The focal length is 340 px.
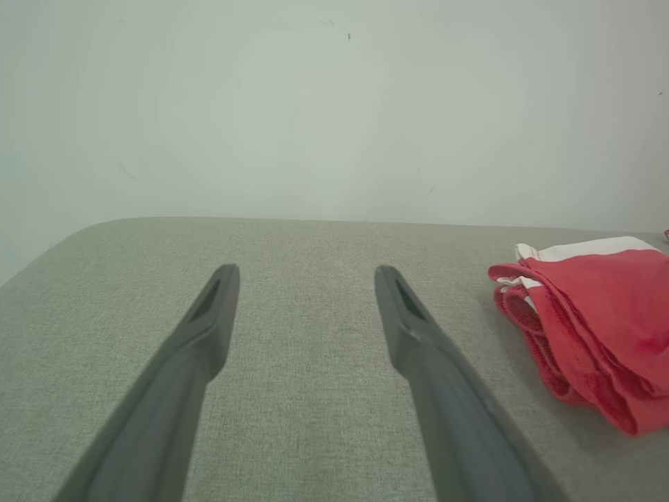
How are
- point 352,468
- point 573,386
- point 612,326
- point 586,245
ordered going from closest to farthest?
point 352,468
point 573,386
point 612,326
point 586,245

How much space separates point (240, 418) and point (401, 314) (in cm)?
16.8

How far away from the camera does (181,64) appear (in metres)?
0.547

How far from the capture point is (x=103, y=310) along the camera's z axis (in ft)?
0.923

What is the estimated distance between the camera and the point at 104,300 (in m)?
0.294

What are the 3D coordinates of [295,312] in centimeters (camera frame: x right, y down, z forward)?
(-3.5, 5.4, 29.4)

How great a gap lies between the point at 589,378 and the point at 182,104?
25.44 inches

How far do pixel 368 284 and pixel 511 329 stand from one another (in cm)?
12.8

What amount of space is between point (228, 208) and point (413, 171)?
36.6 centimetres

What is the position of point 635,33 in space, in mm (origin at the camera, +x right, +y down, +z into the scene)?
(505, -365, 607)

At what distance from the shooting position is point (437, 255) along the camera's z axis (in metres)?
0.409

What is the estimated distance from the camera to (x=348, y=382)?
0.239m

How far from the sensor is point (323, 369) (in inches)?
9.67

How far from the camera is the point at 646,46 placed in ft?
2.027

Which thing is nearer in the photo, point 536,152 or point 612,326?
point 612,326

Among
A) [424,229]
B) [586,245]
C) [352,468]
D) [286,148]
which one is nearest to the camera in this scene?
[352,468]

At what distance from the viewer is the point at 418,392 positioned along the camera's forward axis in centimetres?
8.1

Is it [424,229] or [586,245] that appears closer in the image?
[586,245]

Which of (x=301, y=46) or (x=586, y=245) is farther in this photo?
(x=301, y=46)

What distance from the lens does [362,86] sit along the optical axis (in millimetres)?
596

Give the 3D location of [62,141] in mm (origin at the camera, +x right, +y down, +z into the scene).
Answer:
(-505, -206, 573)

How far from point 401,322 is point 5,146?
82.7 centimetres

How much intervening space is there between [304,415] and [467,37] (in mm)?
631
